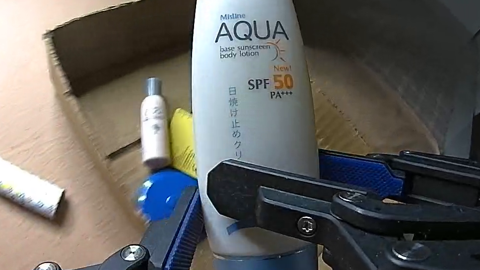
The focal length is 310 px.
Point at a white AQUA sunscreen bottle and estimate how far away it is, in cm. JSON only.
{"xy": [250, 79], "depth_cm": 10.6}
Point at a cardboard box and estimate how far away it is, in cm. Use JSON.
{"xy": [104, 54], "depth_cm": 23.6}
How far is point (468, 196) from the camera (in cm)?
9.8
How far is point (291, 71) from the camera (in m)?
0.11
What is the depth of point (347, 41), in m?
0.47
